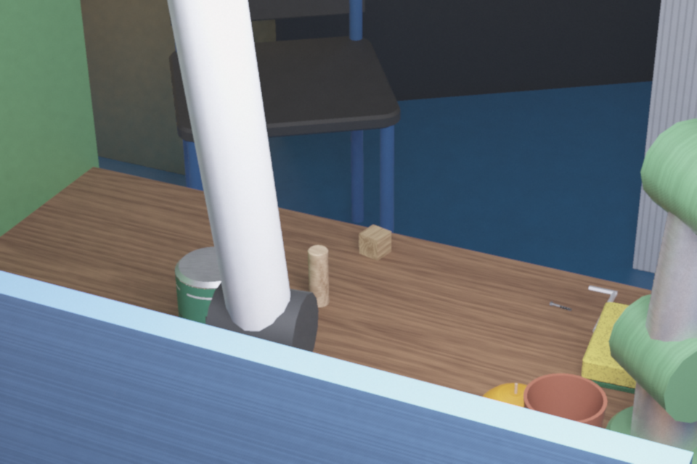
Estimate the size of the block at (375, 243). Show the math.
Physical size ≈ 3.9 cm
Edge pixels: (375, 225), (375, 259)
Size in the image = 259 - 225 = 34 px
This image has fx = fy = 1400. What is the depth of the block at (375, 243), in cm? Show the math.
Depth = focal length * physical size / size in the image = 1400 * 3.9 / 34 = 160.6 cm
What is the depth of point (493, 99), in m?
3.877
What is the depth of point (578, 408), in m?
1.201
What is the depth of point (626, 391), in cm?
135.9
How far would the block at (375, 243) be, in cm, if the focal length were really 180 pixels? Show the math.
Depth = focal length * physical size / size in the image = 180 * 3.9 / 34 = 20.6 cm
